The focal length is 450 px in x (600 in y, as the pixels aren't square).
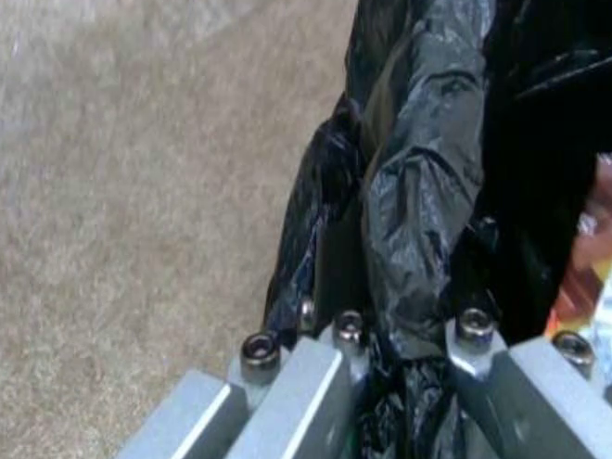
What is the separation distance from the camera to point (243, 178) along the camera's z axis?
39.8 cm

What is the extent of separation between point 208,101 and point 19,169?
14.5cm

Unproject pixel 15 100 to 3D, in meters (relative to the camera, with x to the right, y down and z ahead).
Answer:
(-0.211, -0.071, 0.343)

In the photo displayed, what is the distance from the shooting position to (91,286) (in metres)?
0.336

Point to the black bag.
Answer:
(424, 188)

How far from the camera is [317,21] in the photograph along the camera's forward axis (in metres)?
0.466

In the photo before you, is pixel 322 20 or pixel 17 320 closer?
pixel 17 320

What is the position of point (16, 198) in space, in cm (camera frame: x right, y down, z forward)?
(-20.2, -1.6, 33.0)

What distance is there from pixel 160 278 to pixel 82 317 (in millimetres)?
55

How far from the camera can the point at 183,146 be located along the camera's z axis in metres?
0.384

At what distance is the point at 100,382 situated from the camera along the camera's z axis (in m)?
0.325

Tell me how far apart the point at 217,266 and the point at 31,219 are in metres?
0.131

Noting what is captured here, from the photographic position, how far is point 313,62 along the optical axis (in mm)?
453

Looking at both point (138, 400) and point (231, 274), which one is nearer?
point (138, 400)

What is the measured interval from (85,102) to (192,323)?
0.153 meters

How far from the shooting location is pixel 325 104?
0.446 meters

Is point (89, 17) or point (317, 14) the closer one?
point (89, 17)

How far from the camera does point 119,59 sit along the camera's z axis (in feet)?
1.242
